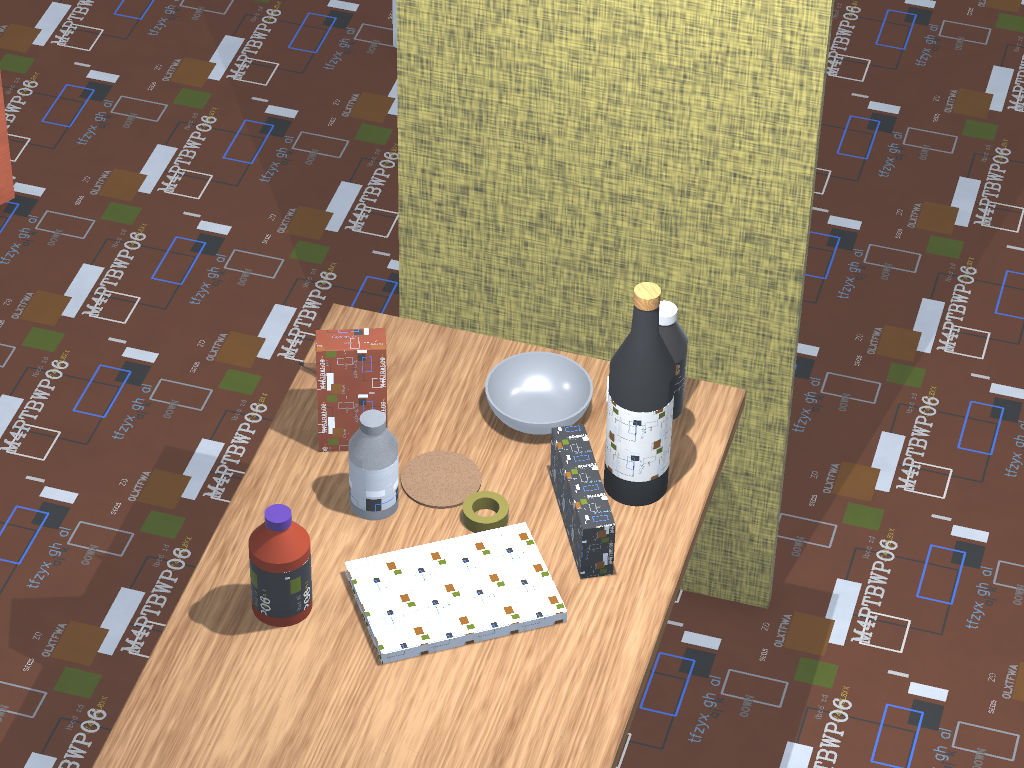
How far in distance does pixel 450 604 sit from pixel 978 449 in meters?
1.46

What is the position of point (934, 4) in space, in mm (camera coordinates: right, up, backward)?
(759, 682, -5595)

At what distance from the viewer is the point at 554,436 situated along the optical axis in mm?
3625

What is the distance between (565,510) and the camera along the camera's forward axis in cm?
361.0

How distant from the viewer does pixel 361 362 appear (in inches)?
142.66

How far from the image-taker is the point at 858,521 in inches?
181.69

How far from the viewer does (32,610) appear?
4.45m

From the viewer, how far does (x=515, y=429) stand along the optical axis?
12.214ft

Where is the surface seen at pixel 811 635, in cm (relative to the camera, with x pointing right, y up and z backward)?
(42.7, -35.9, -444.2)

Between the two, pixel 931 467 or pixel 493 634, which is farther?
pixel 931 467

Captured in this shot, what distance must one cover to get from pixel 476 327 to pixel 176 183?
3.476 ft

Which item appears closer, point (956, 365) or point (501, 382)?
point (501, 382)

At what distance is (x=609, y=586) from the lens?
3.56 meters

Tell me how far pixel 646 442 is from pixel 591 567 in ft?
0.52

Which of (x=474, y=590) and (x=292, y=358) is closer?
(x=474, y=590)

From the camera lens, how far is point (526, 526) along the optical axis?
3.61 metres

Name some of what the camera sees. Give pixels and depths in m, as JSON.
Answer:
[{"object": "bowl", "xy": [538, 391], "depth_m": 3.795}, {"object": "bottle", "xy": [640, 408], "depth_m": 3.552}]

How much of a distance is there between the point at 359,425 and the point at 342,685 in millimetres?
379
